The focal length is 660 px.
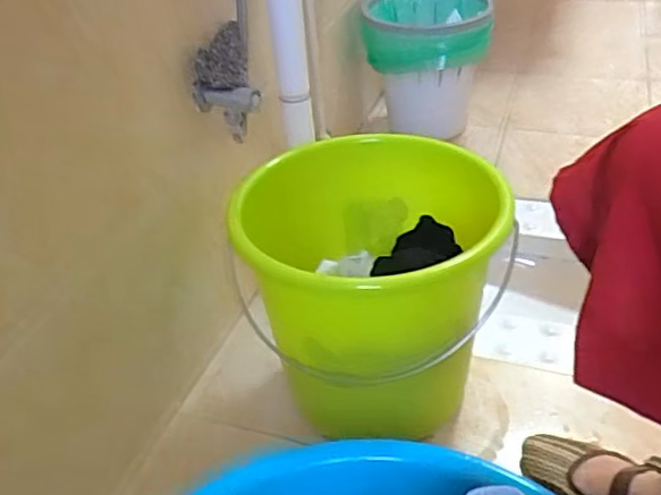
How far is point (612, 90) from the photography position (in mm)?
1591

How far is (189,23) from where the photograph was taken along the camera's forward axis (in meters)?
0.80

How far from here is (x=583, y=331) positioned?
535mm

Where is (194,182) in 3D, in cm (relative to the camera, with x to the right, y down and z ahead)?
(-18.3, -8.7, 88.8)

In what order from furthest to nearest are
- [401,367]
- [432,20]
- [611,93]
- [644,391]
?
[611,93]
[432,20]
[401,367]
[644,391]

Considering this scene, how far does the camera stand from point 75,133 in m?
0.65

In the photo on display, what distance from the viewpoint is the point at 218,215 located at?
3.108 ft

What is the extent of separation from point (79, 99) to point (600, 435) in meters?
0.72

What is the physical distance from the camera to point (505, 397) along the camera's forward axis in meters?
0.88

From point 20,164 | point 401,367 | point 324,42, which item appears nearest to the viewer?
point 20,164

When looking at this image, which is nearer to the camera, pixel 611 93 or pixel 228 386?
pixel 228 386

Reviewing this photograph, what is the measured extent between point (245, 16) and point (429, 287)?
476 millimetres

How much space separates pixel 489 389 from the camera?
88.5cm

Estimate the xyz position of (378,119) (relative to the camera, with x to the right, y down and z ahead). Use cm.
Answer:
(10.8, -28.9, 148.3)

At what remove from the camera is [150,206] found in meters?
0.80

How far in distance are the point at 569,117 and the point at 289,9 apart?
80.5cm

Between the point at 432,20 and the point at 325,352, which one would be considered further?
the point at 432,20

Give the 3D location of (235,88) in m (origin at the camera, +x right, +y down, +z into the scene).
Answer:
(-0.119, -0.198, 0.823)

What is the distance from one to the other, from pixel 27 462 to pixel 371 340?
35.7cm

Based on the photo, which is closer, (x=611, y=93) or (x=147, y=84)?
(x=147, y=84)

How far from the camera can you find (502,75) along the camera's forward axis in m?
1.55

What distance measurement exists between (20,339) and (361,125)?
3.240 feet

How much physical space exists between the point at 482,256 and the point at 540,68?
1150 millimetres
